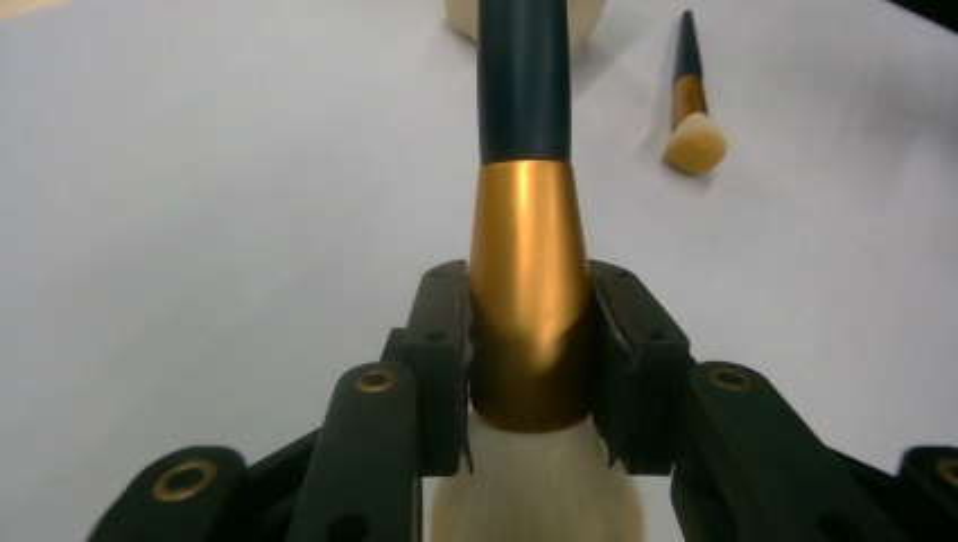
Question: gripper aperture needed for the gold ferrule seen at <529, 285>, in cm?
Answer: 1.8 cm

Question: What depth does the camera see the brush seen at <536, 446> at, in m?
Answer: Roughly 0.076 m.

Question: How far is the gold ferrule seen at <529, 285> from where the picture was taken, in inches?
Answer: Close to 2.8 in.

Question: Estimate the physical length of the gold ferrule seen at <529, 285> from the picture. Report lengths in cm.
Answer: Best guess, 4.1 cm.

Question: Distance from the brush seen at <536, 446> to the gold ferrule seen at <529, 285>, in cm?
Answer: About 2.5 cm, straight-line.

